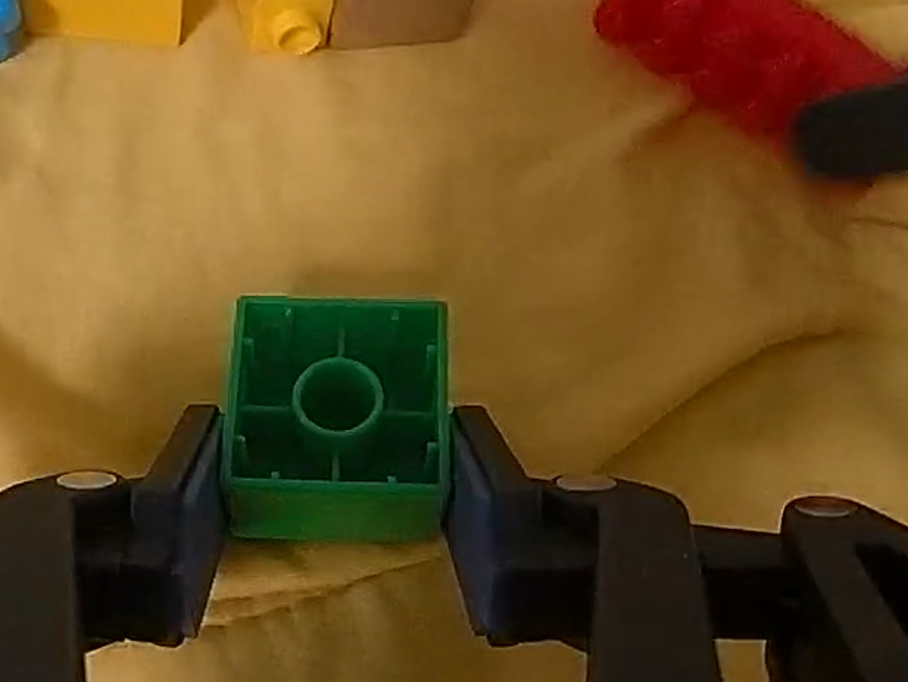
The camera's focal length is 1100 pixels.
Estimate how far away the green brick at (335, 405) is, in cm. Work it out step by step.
Real size ≈ 3.2 cm
Edge pixels: (335, 298), (335, 544)
Size in the image = 544 - 298 = 246 px
Depth = focal length · real size / size in the image = 1100 · 3.2 / 246 = 14.3 cm
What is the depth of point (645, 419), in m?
0.17
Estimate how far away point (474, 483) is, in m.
0.11
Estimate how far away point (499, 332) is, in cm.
17.2
